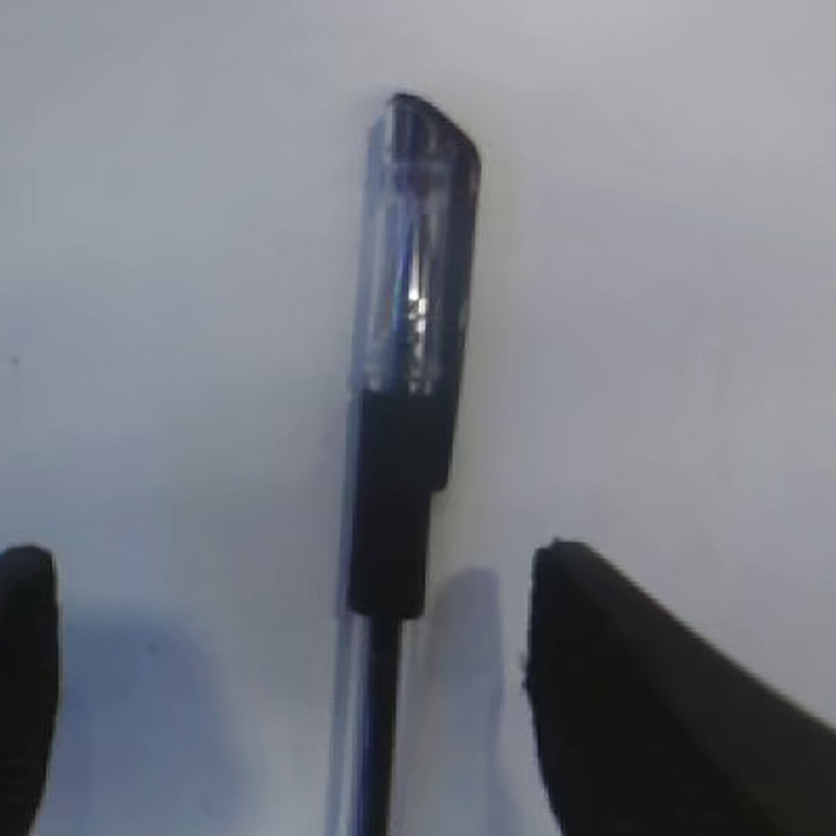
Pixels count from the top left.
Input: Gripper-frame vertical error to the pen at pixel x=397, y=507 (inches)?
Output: 0.2 inches up
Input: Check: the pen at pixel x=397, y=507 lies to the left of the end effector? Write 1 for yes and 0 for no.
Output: 0
